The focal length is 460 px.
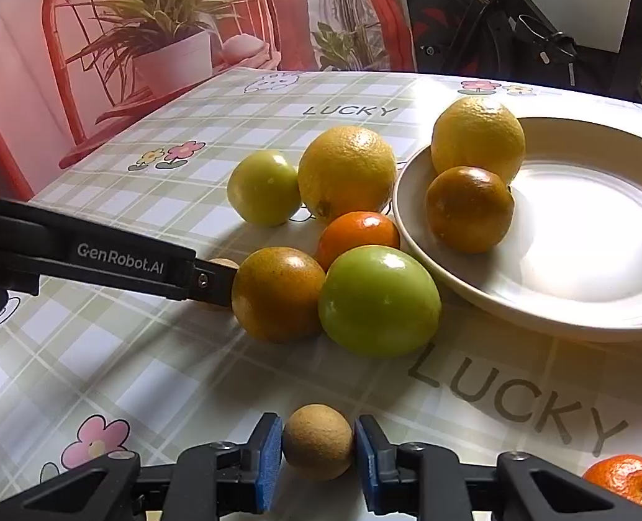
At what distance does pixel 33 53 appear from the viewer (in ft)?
1.85

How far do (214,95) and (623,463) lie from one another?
0.58 metres

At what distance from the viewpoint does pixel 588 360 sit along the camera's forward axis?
6.58 inches

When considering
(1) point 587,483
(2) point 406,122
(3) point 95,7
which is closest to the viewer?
(1) point 587,483

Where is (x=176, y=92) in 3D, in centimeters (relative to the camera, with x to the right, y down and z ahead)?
(-24.4, -29.3, 73.4)

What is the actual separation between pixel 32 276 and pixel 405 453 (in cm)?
14.3

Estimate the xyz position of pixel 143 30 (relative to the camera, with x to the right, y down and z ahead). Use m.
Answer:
(-0.288, -0.390, 0.661)

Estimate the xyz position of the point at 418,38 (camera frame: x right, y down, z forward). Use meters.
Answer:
(0.286, -0.667, 1.251)

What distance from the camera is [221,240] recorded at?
293mm

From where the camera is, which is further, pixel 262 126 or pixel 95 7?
pixel 95 7

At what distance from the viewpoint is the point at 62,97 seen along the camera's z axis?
2.060 feet

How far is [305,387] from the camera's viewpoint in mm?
191

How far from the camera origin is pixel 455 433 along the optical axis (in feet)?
0.52

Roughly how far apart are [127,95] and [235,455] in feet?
2.45

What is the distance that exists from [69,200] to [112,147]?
0.12 m

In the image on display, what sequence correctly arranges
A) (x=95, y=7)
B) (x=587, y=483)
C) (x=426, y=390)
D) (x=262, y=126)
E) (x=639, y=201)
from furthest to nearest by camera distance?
(x=95, y=7), (x=262, y=126), (x=639, y=201), (x=426, y=390), (x=587, y=483)

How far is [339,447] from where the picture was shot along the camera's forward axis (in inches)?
5.01

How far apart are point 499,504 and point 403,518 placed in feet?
0.23

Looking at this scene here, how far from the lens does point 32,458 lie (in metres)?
0.18

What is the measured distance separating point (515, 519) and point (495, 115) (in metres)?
0.22

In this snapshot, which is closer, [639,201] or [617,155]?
[639,201]

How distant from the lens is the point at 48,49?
1.897 ft

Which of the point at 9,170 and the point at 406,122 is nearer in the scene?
the point at 406,122
